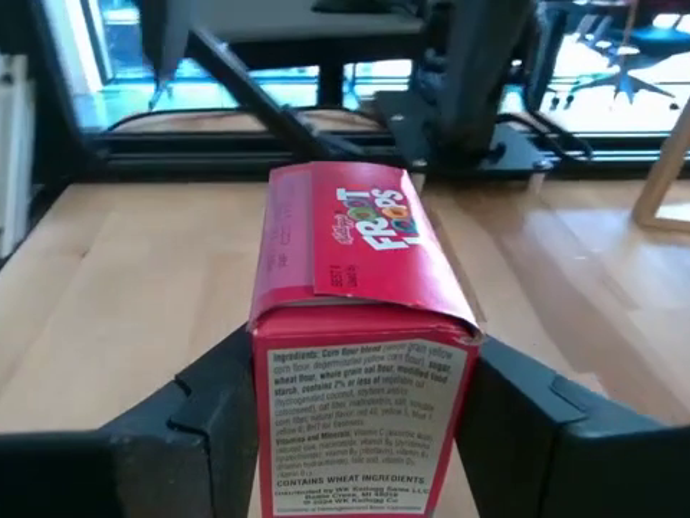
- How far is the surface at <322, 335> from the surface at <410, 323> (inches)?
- approximately 0.6 in
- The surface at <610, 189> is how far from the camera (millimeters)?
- approximately 433 mm
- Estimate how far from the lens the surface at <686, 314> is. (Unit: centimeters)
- approximately 30.3 cm
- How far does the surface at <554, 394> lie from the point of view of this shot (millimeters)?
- approximately 71 mm
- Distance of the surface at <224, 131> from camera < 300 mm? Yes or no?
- no
